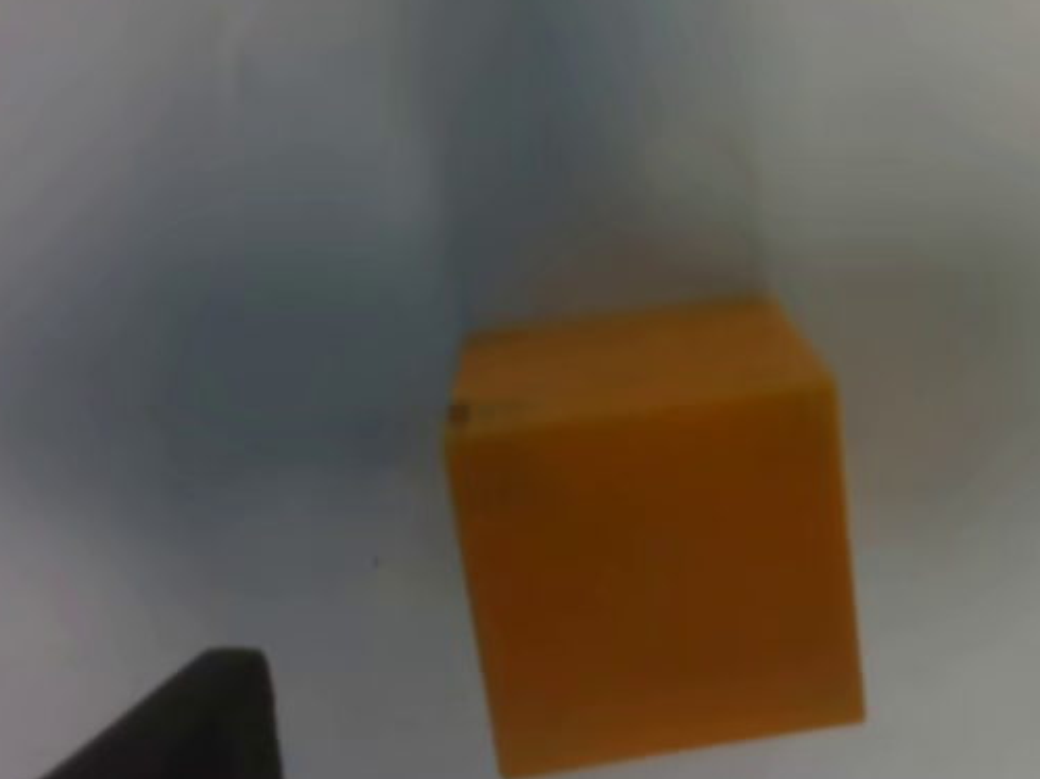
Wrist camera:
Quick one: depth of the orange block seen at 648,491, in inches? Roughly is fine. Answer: 5
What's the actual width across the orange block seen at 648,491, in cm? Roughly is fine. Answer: 4
